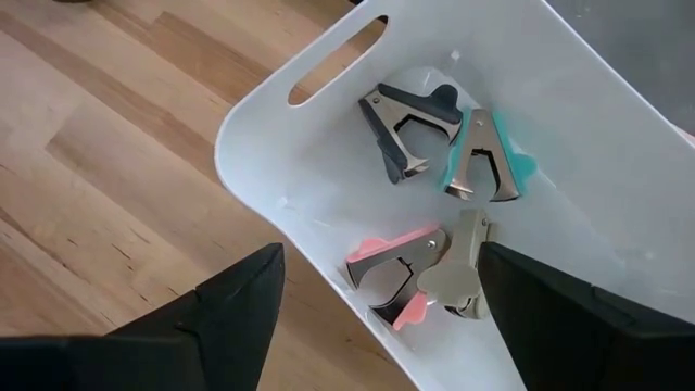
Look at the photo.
gripper has to go right for the white bin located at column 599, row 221? yep
What depth would a depth sensor at the camera report for the silvery stapler remover located at column 389, row 104? Roughly 19.5 centimeters.
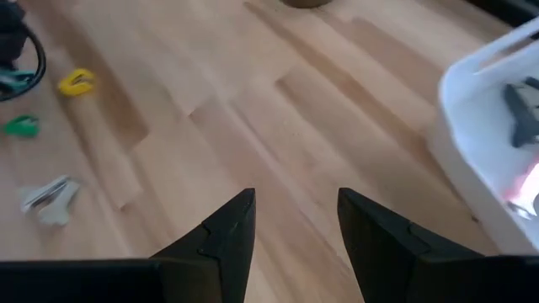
gripper has to go right for the white bin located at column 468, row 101? yep
What depth would a depth sensor at the camera report for the white bin? Roughly 22.4 centimeters.
